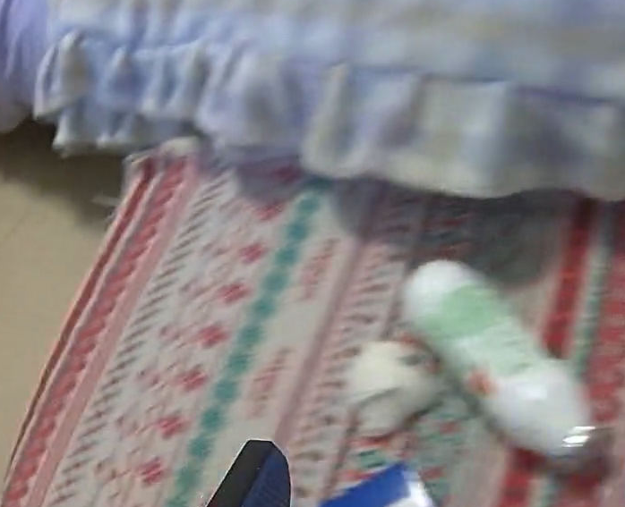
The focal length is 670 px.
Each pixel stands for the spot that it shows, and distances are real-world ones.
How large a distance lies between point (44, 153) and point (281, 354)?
1128mm

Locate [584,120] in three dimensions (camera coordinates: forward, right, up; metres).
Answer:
(0.276, 0.119, 0.061)

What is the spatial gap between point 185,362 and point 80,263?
0.72 metres

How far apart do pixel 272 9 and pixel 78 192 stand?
886 mm

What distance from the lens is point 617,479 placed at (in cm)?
24.9

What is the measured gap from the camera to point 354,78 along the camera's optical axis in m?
0.34

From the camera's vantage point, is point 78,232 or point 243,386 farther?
point 78,232

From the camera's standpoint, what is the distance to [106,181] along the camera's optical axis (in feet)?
3.75

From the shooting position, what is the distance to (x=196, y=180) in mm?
469

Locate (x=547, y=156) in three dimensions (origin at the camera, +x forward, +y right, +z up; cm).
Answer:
(29.5, 10.8, 4.6)

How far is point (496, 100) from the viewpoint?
28.9 centimetres

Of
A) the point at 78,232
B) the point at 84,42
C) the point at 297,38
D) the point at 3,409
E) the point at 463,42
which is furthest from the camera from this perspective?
the point at 78,232

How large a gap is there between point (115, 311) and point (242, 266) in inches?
3.80

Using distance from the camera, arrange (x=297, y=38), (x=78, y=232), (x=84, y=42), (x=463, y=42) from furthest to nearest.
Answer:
(x=78, y=232) > (x=84, y=42) > (x=297, y=38) > (x=463, y=42)

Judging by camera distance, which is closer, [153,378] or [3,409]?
[153,378]

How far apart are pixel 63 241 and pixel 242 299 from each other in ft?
2.62

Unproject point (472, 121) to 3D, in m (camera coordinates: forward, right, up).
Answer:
(0.297, 0.072, 0.061)

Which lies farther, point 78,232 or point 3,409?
point 78,232

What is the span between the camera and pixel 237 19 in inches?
15.46

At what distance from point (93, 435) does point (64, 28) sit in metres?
0.32

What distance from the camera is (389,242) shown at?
0.37 m

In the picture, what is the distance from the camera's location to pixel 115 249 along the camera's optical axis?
1.533 ft

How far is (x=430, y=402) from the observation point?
12.07 inches
